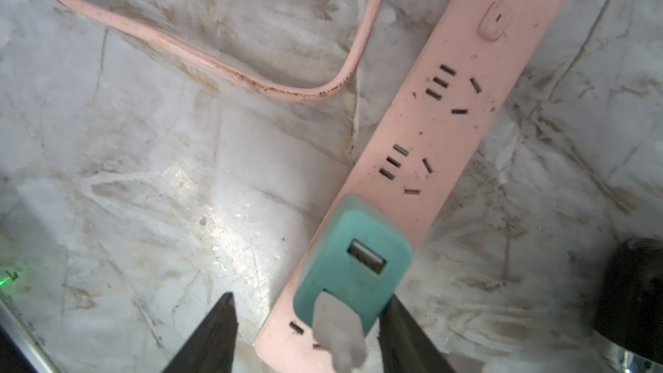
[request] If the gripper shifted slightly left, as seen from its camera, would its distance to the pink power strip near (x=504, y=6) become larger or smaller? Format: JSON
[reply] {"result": "larger"}
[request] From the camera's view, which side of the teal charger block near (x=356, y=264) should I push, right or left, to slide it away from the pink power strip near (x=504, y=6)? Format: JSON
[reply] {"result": "right"}
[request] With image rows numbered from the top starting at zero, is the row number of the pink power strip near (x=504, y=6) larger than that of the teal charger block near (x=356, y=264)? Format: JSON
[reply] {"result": "no"}
